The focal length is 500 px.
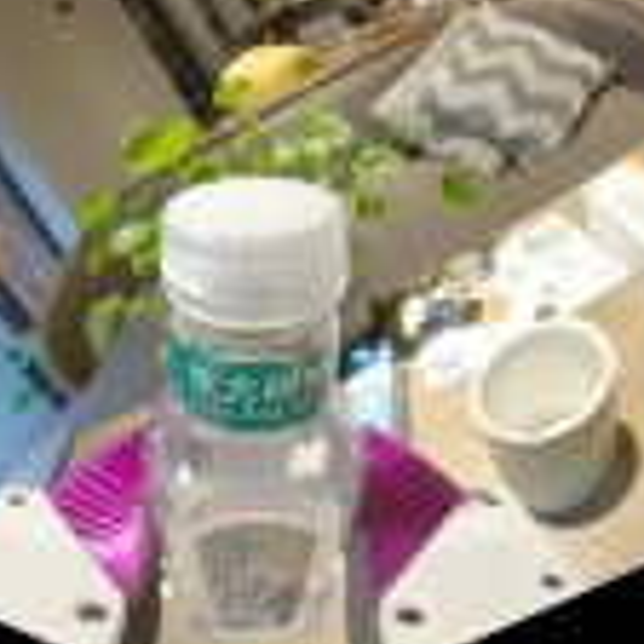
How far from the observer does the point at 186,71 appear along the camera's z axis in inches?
142.17

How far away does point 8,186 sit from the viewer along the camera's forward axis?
1.496 meters

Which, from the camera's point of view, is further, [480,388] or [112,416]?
[112,416]

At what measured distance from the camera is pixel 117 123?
7.268 feet

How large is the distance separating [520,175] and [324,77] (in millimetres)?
649

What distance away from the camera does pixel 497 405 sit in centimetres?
29.5

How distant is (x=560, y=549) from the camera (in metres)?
0.260

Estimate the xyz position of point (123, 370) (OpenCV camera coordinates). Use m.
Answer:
(-0.465, 0.129, 1.136)

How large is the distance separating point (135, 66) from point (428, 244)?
256.9 cm

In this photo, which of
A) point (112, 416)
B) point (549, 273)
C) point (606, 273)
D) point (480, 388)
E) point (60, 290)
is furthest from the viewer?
point (60, 290)

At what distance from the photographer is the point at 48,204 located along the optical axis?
1571 millimetres

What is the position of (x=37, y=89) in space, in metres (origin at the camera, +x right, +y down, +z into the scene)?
(-1.147, -0.911, 1.636)

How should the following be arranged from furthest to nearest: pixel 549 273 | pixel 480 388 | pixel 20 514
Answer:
pixel 549 273, pixel 480 388, pixel 20 514

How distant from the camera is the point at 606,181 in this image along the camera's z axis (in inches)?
16.25

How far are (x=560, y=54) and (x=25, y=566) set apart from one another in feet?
4.369

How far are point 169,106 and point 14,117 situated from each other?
5.396 ft

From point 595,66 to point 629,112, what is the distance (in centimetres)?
17.5

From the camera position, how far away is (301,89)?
4.355 ft

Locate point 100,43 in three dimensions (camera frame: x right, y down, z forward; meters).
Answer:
(-1.240, -1.551, 2.326)

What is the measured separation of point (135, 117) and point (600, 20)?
2304 millimetres

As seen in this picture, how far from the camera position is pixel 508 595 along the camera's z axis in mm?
77

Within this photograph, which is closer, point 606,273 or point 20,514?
point 20,514
